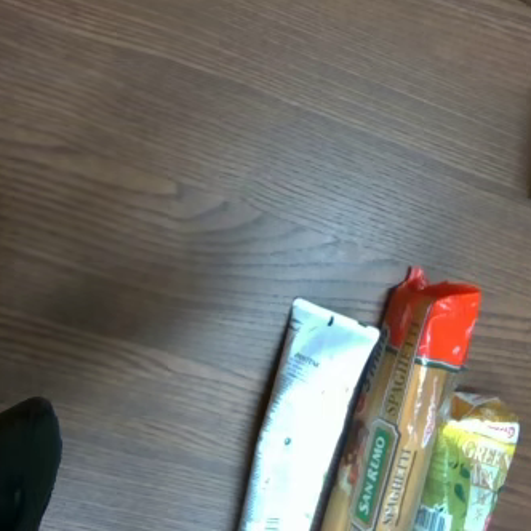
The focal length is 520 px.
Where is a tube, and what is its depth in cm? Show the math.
Position in the image: (330, 344)
Edges: (268, 413), (340, 432)
Apparent size = √((340 − 268)² + (432 − 413)²) = 74 px
True size ≈ 5.6 cm
Depth = focal length × true size ÷ apparent size = 520 × 5.6 ÷ 74 = 39.4 cm
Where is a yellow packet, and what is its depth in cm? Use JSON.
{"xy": [475, 443], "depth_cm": 41.4}
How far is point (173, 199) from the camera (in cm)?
39.0
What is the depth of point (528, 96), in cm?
45.9
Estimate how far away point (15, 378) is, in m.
0.364
